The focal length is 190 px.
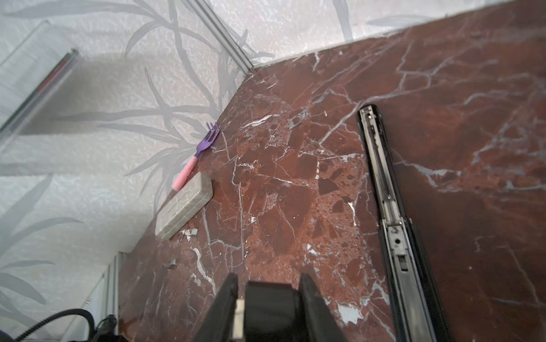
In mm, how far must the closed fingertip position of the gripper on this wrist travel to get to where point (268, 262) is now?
175

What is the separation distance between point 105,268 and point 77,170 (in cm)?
31.1

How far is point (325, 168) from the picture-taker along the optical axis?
271 millimetres

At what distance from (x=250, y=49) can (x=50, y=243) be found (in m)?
0.781

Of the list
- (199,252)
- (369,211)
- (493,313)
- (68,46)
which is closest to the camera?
(493,313)

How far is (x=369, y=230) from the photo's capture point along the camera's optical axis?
20.0 cm

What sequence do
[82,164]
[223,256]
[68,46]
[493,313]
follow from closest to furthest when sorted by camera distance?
[493,313] → [223,256] → [68,46] → [82,164]

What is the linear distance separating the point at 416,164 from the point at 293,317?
0.204 metres

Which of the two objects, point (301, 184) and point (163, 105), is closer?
point (301, 184)

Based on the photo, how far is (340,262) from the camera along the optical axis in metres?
0.203

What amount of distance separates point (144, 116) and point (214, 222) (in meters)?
0.415

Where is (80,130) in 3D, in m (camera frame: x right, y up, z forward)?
(-0.487, 0.103, 0.504)

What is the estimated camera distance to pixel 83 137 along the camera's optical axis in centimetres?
51.1

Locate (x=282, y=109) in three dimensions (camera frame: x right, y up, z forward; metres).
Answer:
(0.035, 0.124, 0.410)

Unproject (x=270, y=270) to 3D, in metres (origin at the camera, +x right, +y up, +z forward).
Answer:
(0.005, -0.119, 0.249)

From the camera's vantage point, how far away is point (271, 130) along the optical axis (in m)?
0.400

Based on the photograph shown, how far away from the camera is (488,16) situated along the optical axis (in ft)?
0.742

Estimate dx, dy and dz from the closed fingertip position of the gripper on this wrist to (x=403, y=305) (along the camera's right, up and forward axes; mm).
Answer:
(101, -40, 46)

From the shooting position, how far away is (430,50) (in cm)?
25.3

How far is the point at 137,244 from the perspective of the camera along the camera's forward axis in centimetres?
55.4

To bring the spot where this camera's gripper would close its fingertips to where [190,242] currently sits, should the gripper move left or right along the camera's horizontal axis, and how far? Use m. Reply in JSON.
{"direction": "left", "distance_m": 0.152}

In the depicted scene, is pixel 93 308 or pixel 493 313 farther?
pixel 93 308

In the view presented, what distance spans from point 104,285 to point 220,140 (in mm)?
528

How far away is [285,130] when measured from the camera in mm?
370

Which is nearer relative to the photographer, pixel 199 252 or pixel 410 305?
pixel 410 305

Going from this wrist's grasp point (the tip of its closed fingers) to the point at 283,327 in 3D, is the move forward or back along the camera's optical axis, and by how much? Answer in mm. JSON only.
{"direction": "back", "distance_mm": 24}

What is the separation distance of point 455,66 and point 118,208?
0.804m
